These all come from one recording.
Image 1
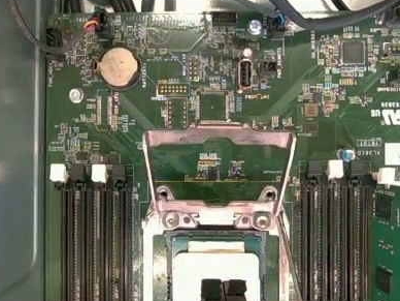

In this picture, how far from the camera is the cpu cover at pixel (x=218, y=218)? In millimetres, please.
208 mm
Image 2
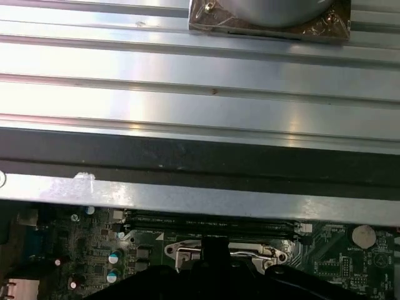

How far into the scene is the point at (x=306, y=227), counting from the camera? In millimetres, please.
191 mm
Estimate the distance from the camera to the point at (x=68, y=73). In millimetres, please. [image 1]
216 mm
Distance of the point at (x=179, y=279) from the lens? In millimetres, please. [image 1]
206 mm
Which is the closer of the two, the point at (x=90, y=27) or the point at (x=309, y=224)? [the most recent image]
the point at (x=309, y=224)
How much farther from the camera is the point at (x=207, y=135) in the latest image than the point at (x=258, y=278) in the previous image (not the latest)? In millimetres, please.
36 mm
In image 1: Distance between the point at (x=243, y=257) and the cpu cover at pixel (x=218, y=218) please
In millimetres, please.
22 mm
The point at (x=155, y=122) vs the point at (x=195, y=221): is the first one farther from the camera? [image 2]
yep
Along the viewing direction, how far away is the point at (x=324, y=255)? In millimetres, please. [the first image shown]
210 mm
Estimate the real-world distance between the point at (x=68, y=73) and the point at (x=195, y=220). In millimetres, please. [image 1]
102 mm
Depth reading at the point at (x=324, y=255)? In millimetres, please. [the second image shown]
207 mm
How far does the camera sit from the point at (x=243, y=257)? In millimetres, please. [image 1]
205 mm
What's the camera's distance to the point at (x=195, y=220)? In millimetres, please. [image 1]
203 mm
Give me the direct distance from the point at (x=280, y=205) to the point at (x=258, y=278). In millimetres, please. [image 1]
38 mm
